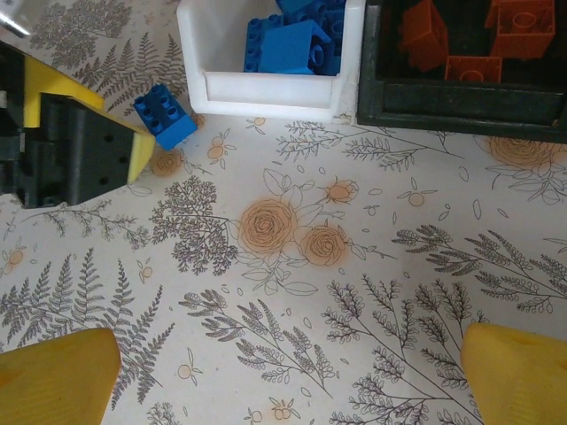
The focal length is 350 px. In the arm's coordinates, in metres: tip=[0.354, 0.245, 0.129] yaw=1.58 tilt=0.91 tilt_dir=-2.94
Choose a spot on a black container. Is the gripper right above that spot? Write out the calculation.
Black container: at (524, 106)
Spot straight below the gripper: (336, 361)
Offset right in the picture ≈ 0.115 m
Offset up in the picture ≈ 0.121 m
Picture right, in the arm's axes = (cos(yaw), sin(yaw)) = (cos(1.58), sin(1.58)) = (-0.009, 1.000)
Picture up, in the arm's axes = (-sin(yaw), cos(yaw)) = (-1.000, -0.009)
Move = offset right * picture right + offset up * picture up = 0.115 * (-0.009, 1.000) + 0.121 * (-1.000, -0.009) = (-0.122, 0.114) m
Goal = tip + move = (0.354, 0.245) + (-0.122, 0.114) = (0.232, 0.359) m
Length of the move = sqrt((-0.122)^2 + 0.114^2) = 0.167 m
Lined up (within 0.02 m)? 0.167 >= 0.02, so no
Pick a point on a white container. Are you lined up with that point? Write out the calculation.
White container: at (213, 26)
Spot straight below the gripper: (336, 361)
Offset right in the picture ≈ -0.064 m
Offset up in the picture ≈ 0.221 m
Picture right, in the arm's axes = (cos(yaw), sin(yaw)) = (cos(1.58), sin(1.58)) = (-0.009, 1.000)
Picture up, in the arm's axes = (-sin(yaw), cos(yaw)) = (-1.000, -0.009)
Move = offset right * picture right + offset up * picture up = -0.064 * (-0.009, 1.000) + 0.221 * (-1.000, -0.009) = (-0.220, -0.066) m
Goal = tip + move = (0.354, 0.245) + (-0.220, -0.066) = (0.134, 0.179) m
Length of the move = sqrt((-0.220)^2 + (-0.066)^2) = 0.230 m
Lined up (within 0.02 m)? 0.230 >= 0.02, so no
